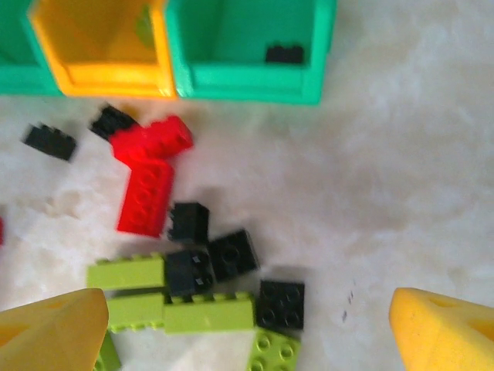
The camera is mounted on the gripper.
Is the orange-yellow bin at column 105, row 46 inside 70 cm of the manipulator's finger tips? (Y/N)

Y

